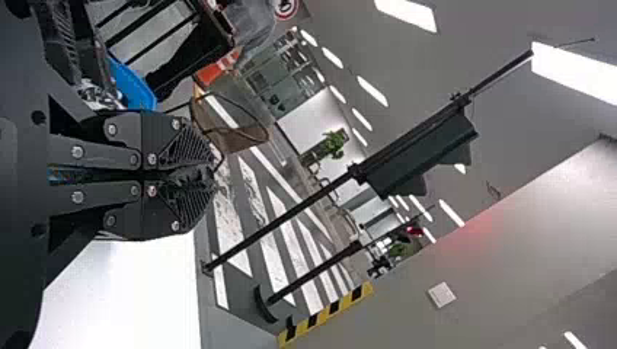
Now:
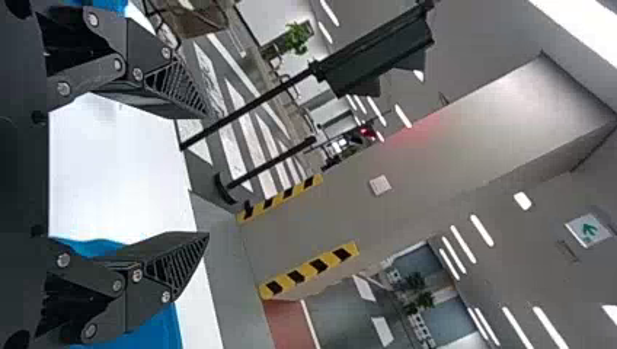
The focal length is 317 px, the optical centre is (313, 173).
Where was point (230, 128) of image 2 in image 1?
[271, 236]
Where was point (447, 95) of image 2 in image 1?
[495, 185]
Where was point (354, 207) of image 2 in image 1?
[414, 324]
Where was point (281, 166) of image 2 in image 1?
[326, 275]
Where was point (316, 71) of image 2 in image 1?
[356, 175]
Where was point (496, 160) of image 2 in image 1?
[585, 259]
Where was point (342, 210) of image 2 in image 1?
[400, 328]
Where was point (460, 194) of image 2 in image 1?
[548, 304]
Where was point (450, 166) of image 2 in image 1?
[525, 269]
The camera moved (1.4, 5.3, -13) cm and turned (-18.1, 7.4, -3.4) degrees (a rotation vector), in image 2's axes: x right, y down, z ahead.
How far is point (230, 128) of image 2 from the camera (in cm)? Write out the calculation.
Match in image 1: (271, 236)
Lens distortion: small
Without the rotation = (271, 236) rotated by (18.1, -7.4, 3.4) degrees = (228, 131)
Shift in y = 131 − 128 = 3 px, too small to triangulate
Depth by eye ≈ 380.8 cm
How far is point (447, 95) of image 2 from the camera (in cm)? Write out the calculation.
Match in image 1: (495, 185)
Lens distortion: small
Without the rotation = (495, 185) rotated by (18.1, -7.4, 3.4) degrees = (451, 94)
Shift in x = 451 − 447 = 4 px, too small to triangulate
Depth by eye ≈ 449.6 cm
